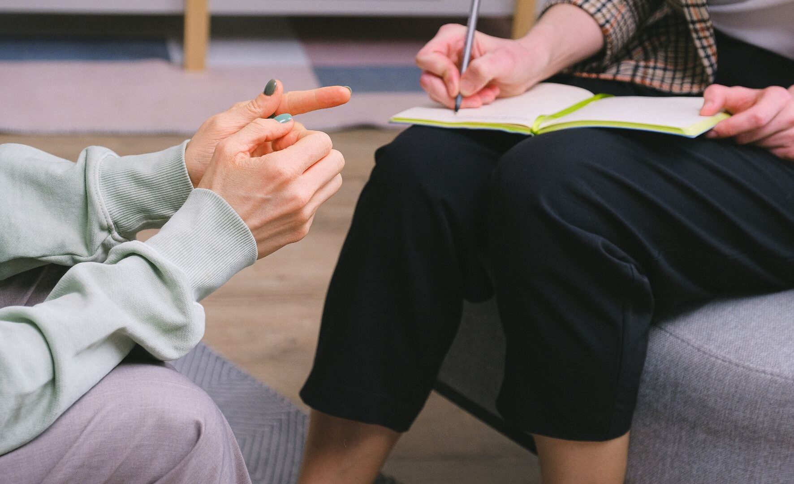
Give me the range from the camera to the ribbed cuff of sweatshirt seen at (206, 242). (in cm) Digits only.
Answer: 93.7
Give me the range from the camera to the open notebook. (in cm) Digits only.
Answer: 122.6
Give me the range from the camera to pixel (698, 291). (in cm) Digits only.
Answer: 114.8
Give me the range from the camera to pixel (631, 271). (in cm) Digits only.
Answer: 110.5
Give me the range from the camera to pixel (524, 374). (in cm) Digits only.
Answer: 113.2
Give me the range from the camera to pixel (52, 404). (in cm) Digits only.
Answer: 87.4
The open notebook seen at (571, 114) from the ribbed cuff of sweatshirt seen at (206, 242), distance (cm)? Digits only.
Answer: 44.4
